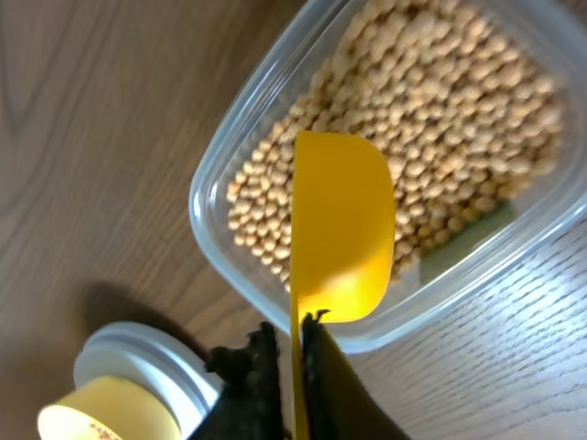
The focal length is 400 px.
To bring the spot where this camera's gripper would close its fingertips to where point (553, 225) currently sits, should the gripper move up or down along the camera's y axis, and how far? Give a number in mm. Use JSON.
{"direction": "up", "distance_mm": 33}

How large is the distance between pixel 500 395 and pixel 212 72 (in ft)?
0.87

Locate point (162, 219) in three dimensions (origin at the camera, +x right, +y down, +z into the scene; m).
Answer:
(-0.098, 0.000, 0.292)

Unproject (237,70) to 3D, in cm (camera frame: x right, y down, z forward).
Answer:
(-3.2, -8.6, 22.7)

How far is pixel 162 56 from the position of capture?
9.47 inches

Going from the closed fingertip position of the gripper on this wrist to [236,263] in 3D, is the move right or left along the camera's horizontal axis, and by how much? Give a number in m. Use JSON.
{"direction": "left", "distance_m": 0.024}

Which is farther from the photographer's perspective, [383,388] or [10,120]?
[10,120]

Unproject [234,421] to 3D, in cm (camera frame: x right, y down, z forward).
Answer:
(-0.9, 3.1, 6.1)

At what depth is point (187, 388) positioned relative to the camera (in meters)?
0.31

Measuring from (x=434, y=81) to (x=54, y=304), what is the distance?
397mm

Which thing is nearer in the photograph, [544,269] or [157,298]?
[544,269]

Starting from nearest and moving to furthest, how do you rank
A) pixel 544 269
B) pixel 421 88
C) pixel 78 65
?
1. pixel 421 88
2. pixel 544 269
3. pixel 78 65

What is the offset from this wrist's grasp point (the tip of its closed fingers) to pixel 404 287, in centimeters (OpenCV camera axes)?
(5.3, -0.4, 8.4)

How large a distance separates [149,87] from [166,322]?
0.19 metres

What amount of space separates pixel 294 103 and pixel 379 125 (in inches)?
1.51

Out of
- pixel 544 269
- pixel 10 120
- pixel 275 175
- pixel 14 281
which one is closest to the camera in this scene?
pixel 275 175

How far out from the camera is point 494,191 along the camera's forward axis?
0.16m

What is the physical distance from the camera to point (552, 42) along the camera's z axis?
121 mm

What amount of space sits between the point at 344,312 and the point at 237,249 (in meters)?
0.09

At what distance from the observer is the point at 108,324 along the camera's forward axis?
36.4 centimetres

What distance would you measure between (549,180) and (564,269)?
0.10m

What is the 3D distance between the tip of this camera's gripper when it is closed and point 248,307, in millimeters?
206

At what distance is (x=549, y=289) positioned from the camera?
21.7 cm

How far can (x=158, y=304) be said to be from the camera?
0.33 metres

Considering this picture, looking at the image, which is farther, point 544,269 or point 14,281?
point 14,281

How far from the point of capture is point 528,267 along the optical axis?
217 mm

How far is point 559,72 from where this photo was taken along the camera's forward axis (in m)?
0.13
